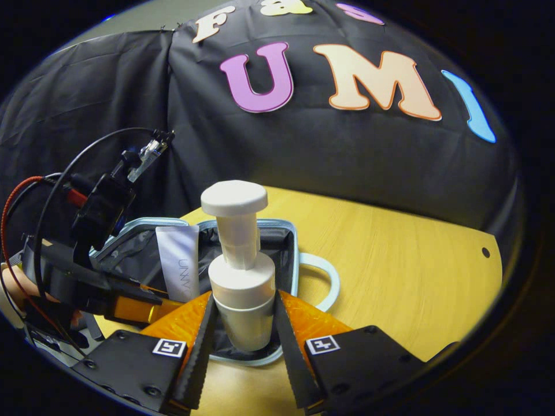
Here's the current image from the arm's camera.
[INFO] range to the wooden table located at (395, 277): 299 mm
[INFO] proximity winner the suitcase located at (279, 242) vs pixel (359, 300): pixel (359, 300)
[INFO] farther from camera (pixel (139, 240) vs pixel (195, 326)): pixel (139, 240)
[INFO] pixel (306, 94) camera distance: 479 mm
